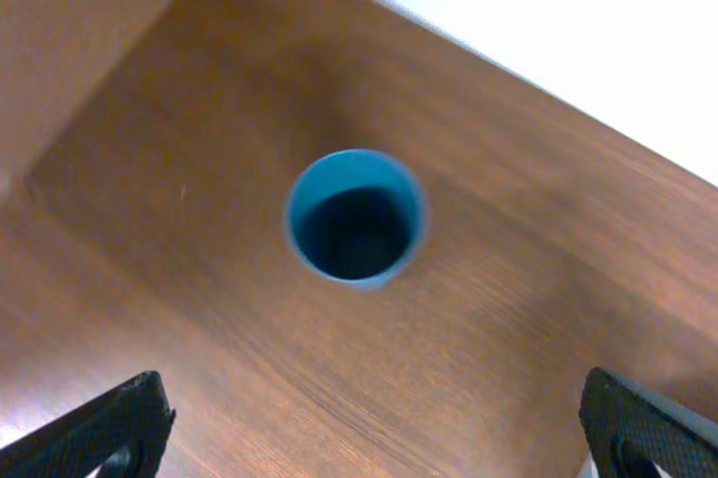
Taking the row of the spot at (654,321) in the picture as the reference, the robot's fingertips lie below it.
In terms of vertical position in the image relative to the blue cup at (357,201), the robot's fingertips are further down.
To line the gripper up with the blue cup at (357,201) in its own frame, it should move 2.0 cm to the left and 6.7 cm down.
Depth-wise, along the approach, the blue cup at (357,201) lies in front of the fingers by 29.2 cm.
